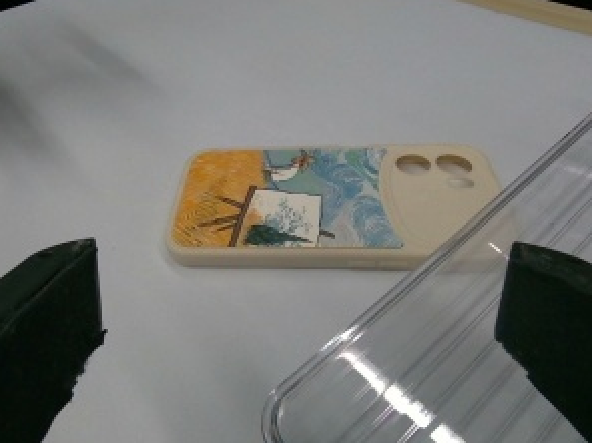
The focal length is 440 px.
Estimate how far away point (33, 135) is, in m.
0.318
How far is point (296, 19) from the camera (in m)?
0.402
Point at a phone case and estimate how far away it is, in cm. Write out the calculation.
Pixel: (316, 207)
Edges: (175, 206), (480, 206)
Apparent size = 480 - 175 = 305 px
Real size ≈ 15.3 cm
Distance from the camera = focal length × real size / apparent size = 440 × 15.3 / 305 = 22.1 cm
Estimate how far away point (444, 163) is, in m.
0.239
